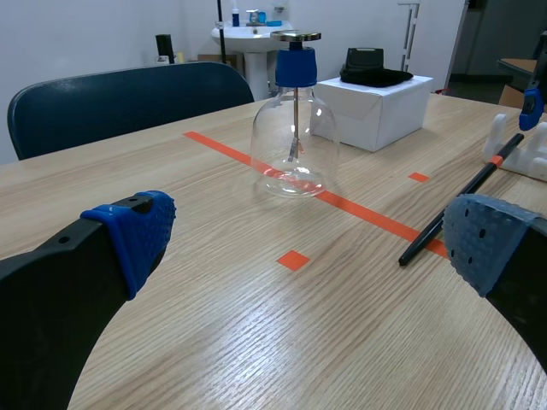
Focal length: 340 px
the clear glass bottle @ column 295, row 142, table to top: 136 mm
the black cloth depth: 477 mm
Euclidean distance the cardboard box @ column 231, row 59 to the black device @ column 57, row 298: 2136 mm
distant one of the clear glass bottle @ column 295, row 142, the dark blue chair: the dark blue chair
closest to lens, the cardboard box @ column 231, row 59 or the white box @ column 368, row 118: the white box
